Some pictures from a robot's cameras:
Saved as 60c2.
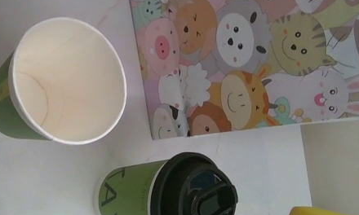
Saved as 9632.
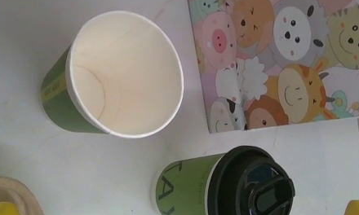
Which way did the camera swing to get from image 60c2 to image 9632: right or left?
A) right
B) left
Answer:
B
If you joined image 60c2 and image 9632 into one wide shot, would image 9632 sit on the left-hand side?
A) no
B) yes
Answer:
B
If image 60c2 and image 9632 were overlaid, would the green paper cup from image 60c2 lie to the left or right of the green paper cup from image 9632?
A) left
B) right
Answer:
A
